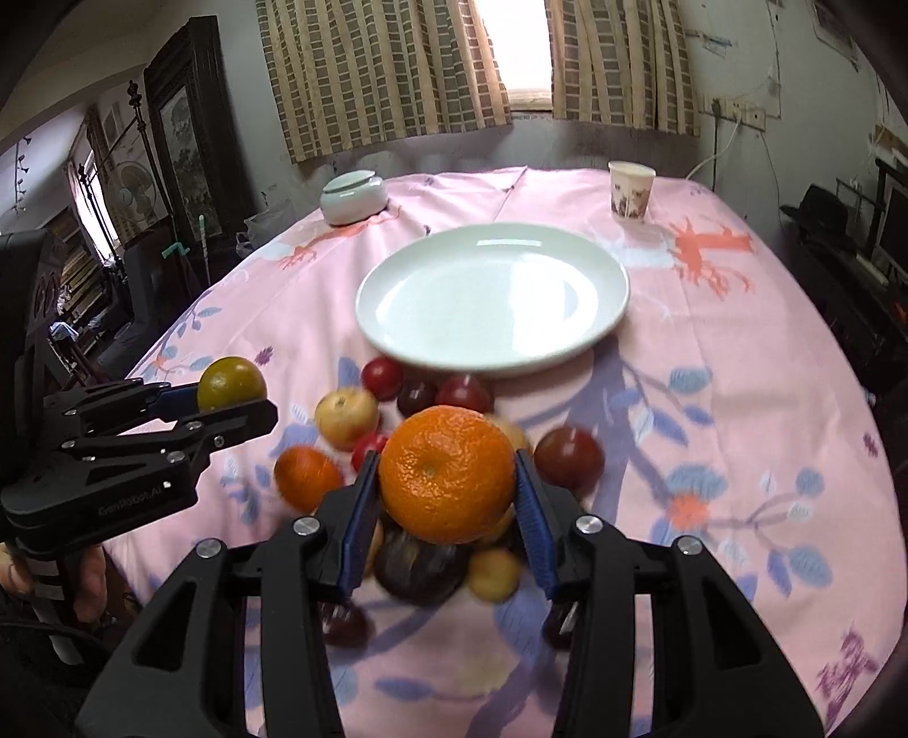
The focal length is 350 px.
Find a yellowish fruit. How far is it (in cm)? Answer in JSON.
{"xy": [345, 413], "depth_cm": 22.4}
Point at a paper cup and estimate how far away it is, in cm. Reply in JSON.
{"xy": [631, 180], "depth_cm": 38.2}
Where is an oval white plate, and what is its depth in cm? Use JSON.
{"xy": [496, 298], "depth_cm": 32.9}
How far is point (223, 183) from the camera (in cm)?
125.7
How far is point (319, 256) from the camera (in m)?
0.51
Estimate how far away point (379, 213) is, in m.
0.63
